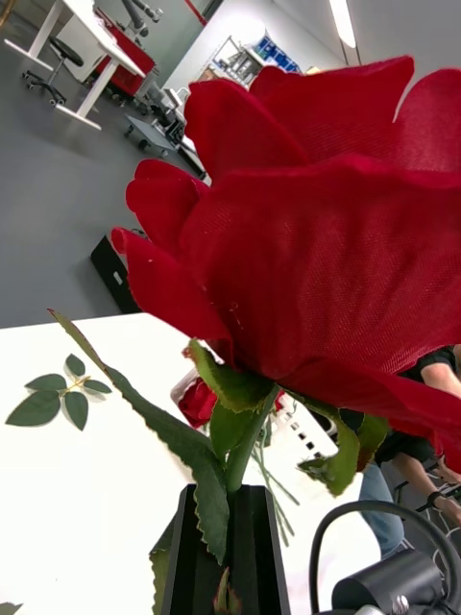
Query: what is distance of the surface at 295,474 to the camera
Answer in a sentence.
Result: From the viewpoint of this photo, the surface at 295,474 is 0.78 metres away.
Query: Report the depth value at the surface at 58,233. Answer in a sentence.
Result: From the lens, the surface at 58,233 is about 2.24 metres away.
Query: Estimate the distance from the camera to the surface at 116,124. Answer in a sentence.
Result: The z-distance from the camera to the surface at 116,124 is 4.90 metres.
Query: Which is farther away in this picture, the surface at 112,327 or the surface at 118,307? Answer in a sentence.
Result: Comparing how far the surface at 112,327 and the surface at 118,307 are from the camera, the farther is the surface at 118,307.
